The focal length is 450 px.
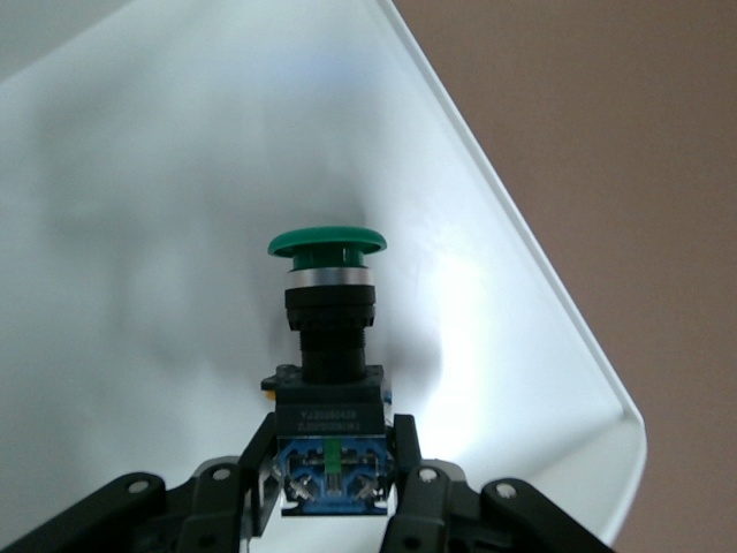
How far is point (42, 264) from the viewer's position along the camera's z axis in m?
0.18

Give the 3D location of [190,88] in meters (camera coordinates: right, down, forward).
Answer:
(-0.075, -0.079, 0.185)

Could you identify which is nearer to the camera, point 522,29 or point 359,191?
point 359,191

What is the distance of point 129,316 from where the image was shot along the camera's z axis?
18.8 cm

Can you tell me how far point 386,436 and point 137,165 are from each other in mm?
148

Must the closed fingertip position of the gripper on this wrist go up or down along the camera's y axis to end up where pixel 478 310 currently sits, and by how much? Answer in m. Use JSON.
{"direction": "up", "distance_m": 0.045}

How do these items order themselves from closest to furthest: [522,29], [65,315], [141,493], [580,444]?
[141,493]
[65,315]
[580,444]
[522,29]

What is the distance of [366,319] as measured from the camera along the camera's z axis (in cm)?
13.6

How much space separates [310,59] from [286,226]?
0.234 feet

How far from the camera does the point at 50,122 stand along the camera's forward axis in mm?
180

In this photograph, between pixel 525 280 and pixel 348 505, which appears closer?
pixel 348 505

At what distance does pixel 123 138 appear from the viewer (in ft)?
0.60

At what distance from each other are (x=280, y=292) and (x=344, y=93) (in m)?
0.09

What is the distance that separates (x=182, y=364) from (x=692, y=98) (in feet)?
0.99

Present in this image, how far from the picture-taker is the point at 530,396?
212 mm

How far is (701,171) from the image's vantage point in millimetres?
253

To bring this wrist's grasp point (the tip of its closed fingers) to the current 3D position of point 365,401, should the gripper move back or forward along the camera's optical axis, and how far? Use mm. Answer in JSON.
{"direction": "back", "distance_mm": 40}

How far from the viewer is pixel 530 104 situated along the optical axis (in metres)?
0.25

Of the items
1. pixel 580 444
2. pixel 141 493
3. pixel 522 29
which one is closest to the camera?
pixel 141 493

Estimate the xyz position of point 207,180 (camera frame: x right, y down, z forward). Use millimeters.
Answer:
(-69, -41, 188)

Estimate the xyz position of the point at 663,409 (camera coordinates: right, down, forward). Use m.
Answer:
(0.174, 0.078, 0.263)

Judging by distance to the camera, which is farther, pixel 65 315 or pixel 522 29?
pixel 522 29

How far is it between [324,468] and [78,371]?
12.7cm

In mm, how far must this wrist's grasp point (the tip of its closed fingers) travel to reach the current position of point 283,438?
43

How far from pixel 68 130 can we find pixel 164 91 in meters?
0.04

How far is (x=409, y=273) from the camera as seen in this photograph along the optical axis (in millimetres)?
199

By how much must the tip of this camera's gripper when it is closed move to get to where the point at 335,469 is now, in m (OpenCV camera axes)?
(0.001, -0.006, -0.038)
